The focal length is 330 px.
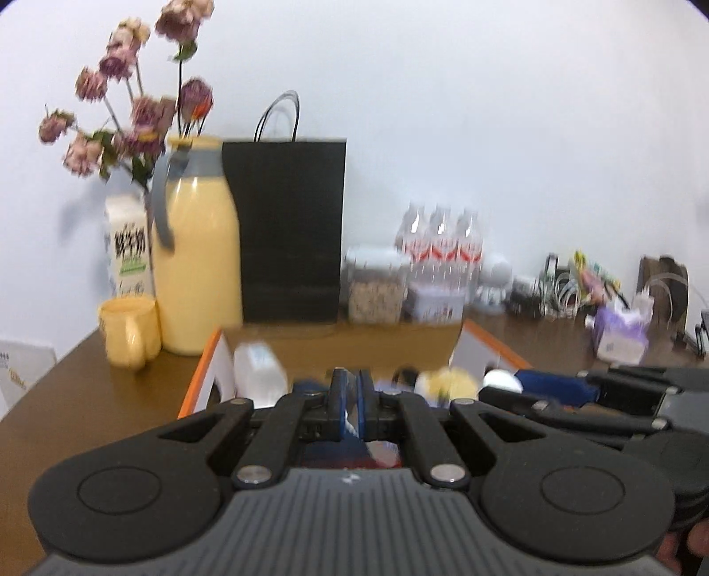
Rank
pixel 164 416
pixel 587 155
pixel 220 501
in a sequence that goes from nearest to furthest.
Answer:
1. pixel 220 501
2. pixel 164 416
3. pixel 587 155

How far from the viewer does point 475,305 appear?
741 millimetres

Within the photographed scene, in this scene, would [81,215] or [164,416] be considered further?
[81,215]

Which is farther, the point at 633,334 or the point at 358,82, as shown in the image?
the point at 358,82

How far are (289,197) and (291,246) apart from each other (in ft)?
0.280

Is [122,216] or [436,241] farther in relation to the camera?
[436,241]

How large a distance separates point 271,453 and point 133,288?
1.816ft

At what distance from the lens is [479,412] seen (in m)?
0.086

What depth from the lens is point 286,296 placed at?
0.587 metres

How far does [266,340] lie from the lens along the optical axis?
1.276 feet

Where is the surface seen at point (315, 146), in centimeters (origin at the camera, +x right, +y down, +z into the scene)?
(-6.3, -25.2, 51.8)

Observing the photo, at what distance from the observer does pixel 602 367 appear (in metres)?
0.447

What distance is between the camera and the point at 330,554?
0.039 m

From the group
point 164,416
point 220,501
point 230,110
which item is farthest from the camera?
point 230,110

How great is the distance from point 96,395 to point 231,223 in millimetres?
306

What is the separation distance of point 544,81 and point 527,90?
74 millimetres

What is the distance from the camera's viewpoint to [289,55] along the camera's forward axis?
0.547 meters

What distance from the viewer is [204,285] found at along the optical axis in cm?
42.8

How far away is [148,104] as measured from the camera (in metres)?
0.363

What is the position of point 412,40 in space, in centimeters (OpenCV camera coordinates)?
(13.3, -56.6, 56.4)

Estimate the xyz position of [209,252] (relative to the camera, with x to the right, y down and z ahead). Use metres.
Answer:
(-0.196, -0.060, 0.422)

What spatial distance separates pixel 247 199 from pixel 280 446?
0.539 metres

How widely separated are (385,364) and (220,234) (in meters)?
0.289
